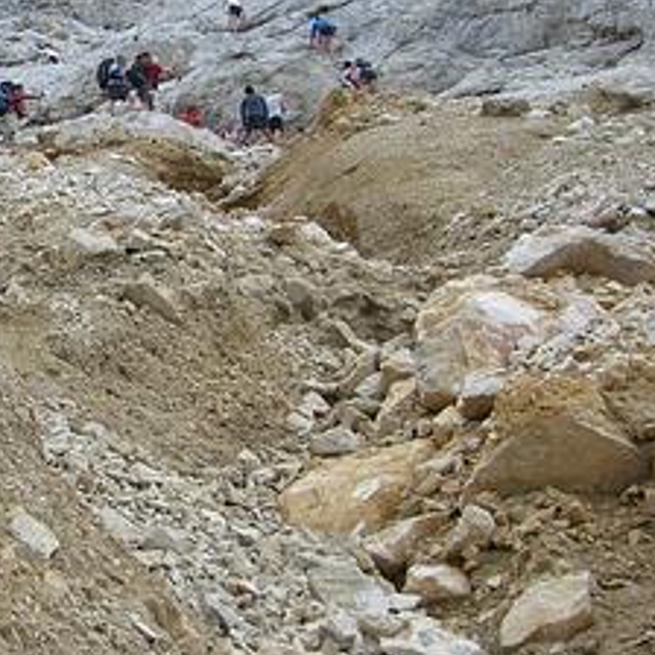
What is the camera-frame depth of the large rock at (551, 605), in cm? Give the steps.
Edges: (499, 622), (594, 601)
Real size parallel to the image plane ~ 33.1 cm
Size in the image = sqrt((594 - 499)**2 + (622 - 601)**2) = 97 px
Focal length ~ 1420 px
Distance from the camera = focal length * real size / size in the image = 1420 * 33.1 / 97 = 484.6 cm
